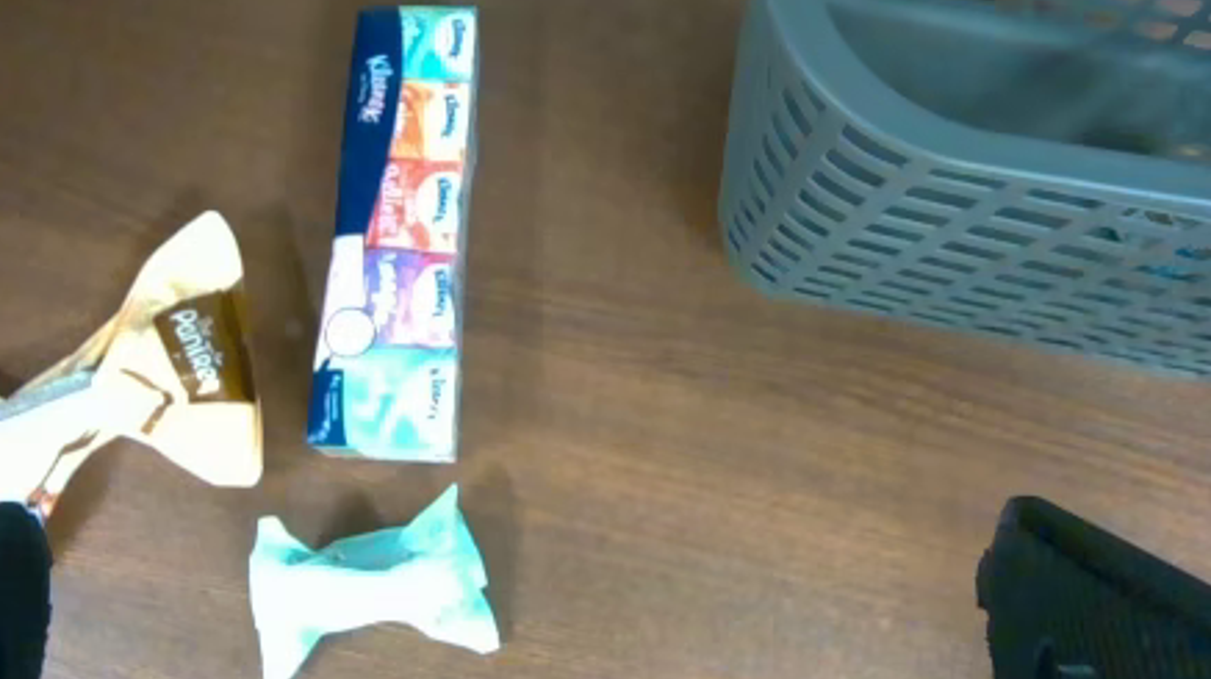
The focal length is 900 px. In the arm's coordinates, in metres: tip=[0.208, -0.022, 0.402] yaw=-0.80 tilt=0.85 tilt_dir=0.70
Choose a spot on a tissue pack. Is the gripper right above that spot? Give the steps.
Tissue pack: at (389, 333)
Where the gripper would land: (485, 594)
Offset right in the image ~ -0.056 m
Offset up in the image ~ 0.125 m
Image right, in the arm's axes = (cos(yaw), sin(yaw)) = (cos(-0.80), sin(-0.80)) = (0.697, -0.717)
Image up, in the arm's axes = (-sin(yaw), cos(yaw)) = (0.717, 0.697)
Move = offset right * image right + offset up * image up = -0.056 * (0.697, -0.717) + 0.125 * (0.717, 0.697) = (0.051, 0.127) m
New position = tip + move = (0.208, -0.022) + (0.051, 0.127) = (0.259, 0.105) m
Distance to move = sqrt(0.051**2 + 0.127**2) = 0.137 m
Lined up (within 0.02 m)? 0.137 >= 0.02, so no
